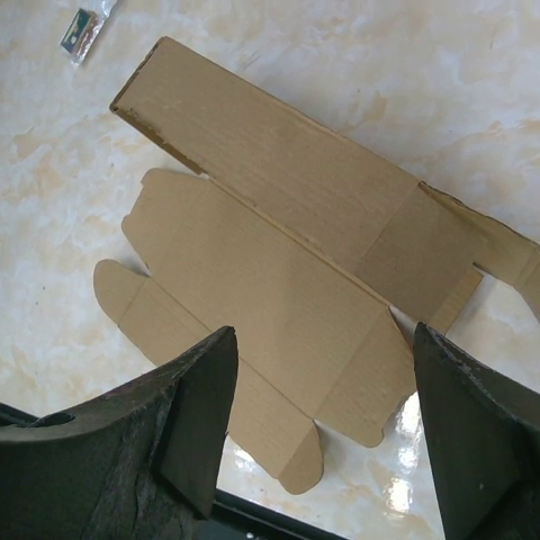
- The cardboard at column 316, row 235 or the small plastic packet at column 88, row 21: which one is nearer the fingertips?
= cardboard
